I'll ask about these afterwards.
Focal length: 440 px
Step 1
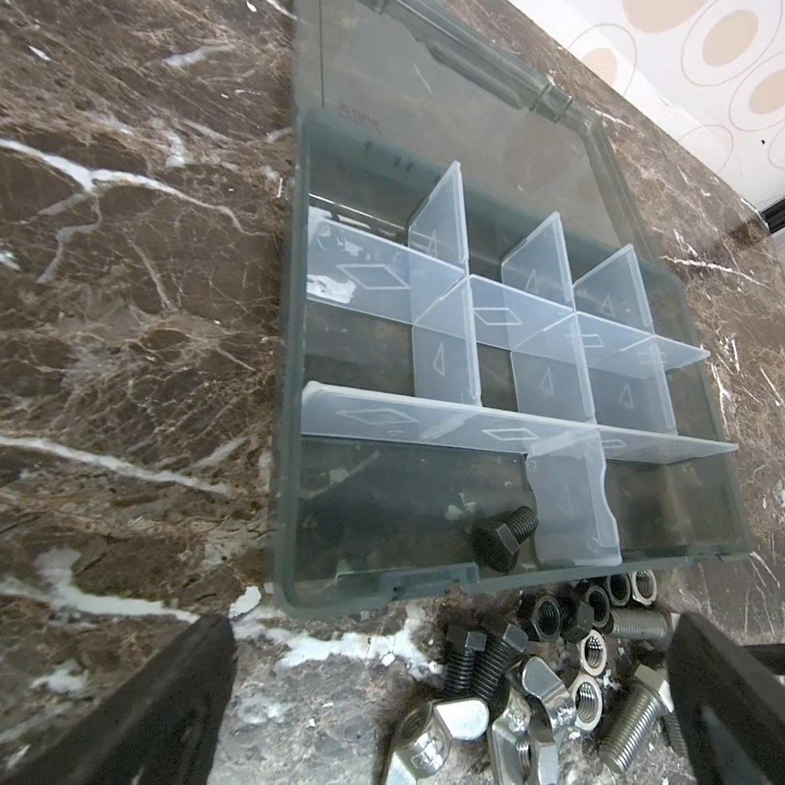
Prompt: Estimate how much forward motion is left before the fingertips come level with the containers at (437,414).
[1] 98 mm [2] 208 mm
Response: [1] 98 mm

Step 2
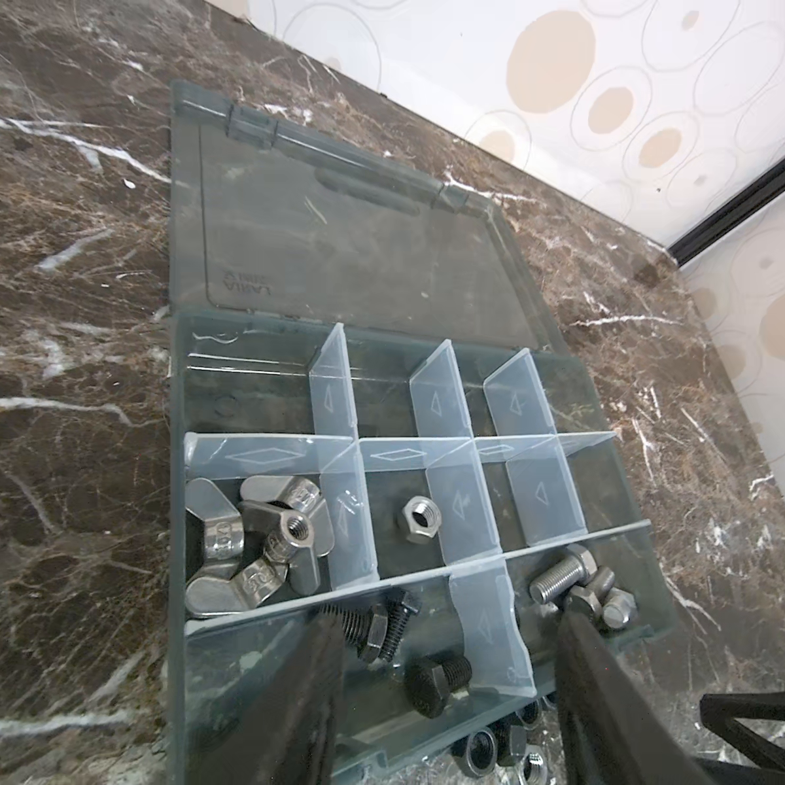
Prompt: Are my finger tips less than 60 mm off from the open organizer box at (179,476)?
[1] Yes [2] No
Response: [2] No

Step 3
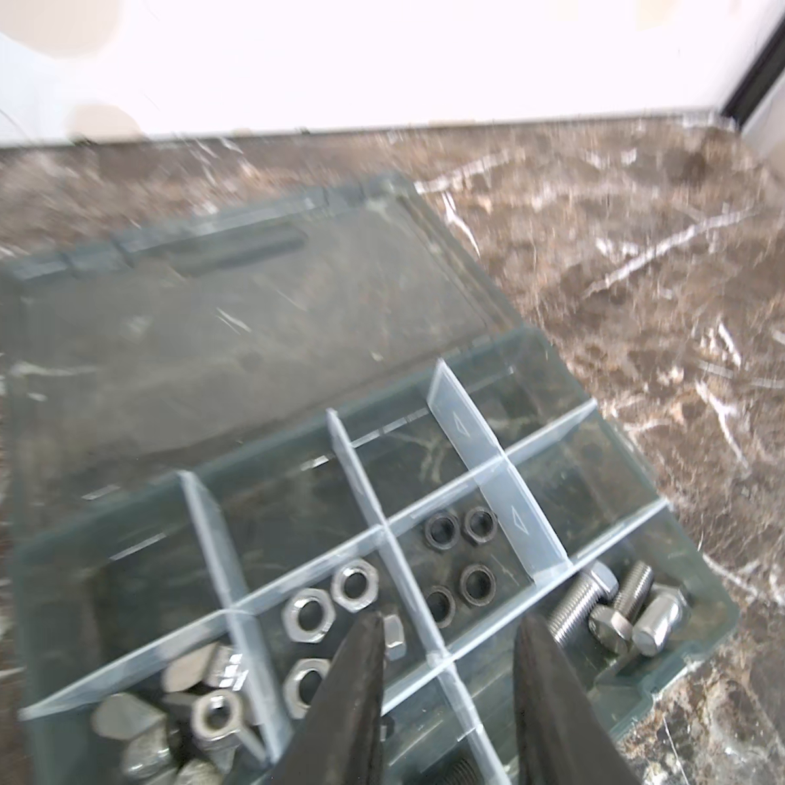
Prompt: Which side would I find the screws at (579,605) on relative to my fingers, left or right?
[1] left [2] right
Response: [2] right

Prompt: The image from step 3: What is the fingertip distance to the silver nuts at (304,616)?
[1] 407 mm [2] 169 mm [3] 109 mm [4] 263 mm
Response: [2] 169 mm

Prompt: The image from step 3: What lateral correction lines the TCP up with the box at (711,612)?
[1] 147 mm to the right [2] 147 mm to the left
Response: [1] 147 mm to the right

